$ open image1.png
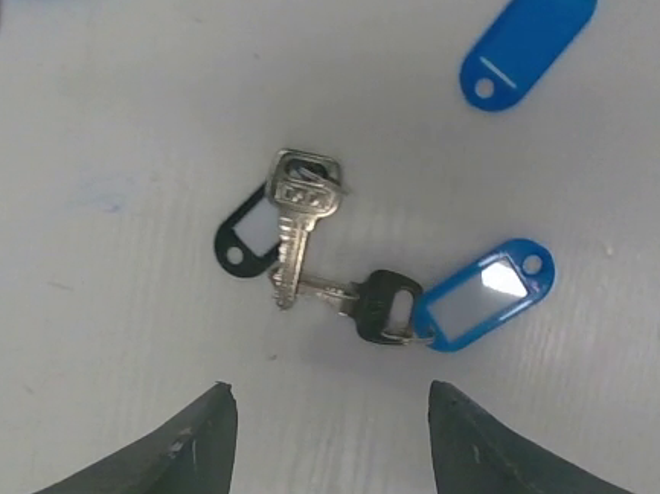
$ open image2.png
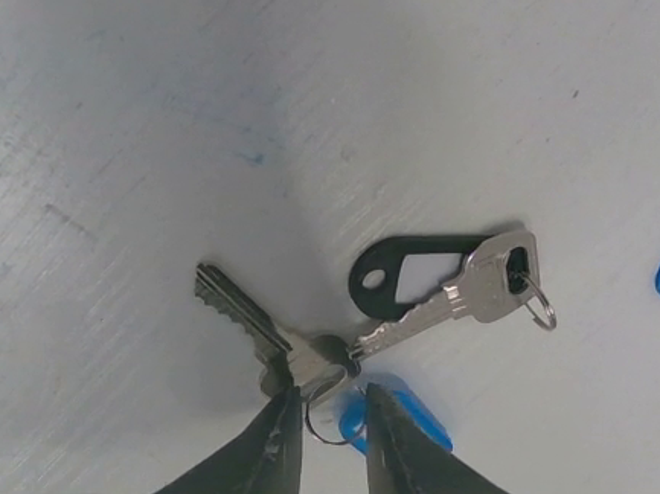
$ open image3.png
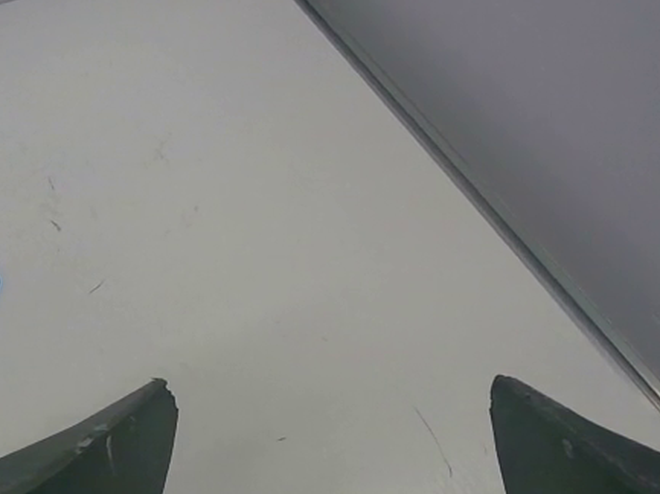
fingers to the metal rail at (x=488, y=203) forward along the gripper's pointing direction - 11.9 inches
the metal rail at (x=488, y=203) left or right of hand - right
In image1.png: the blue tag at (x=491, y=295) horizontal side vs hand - right
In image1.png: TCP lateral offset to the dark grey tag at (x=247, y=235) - left by 1.2 inches
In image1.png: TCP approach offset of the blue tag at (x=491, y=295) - 1.9 inches
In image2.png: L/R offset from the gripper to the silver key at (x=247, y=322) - left by 0.7 inches
